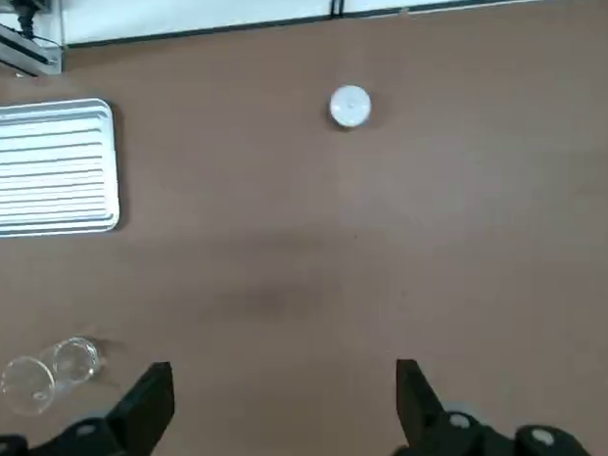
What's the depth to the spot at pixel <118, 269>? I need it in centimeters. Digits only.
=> 58.2
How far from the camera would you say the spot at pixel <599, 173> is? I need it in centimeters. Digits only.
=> 49.0
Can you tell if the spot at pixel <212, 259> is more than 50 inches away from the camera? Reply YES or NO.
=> NO
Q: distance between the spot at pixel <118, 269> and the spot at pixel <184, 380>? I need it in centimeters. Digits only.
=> 19.7
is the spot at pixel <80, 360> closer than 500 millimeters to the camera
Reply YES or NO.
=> NO
